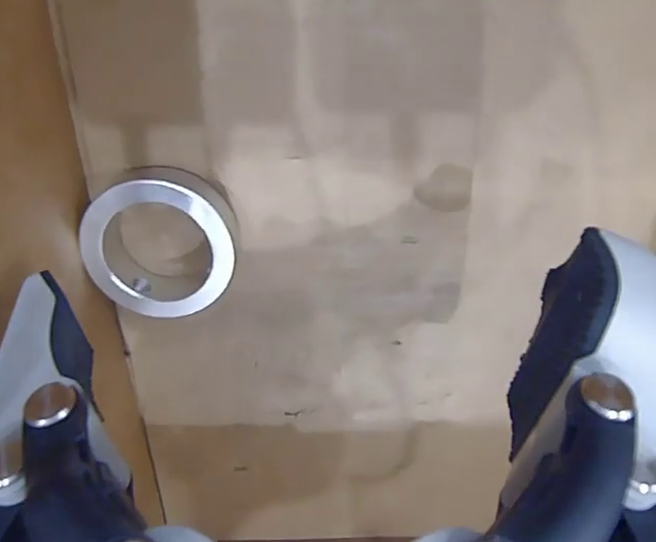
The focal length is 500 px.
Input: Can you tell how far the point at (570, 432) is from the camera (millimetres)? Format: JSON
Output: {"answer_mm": 75}
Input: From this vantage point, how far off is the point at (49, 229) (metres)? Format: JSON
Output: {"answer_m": 0.149}
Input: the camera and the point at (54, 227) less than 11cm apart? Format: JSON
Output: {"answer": false}
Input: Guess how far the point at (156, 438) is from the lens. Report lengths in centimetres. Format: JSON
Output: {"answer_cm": 21.4}
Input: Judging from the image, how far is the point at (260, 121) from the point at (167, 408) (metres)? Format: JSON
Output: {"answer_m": 0.125}
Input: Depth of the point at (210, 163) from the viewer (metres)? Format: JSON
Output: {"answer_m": 0.155}
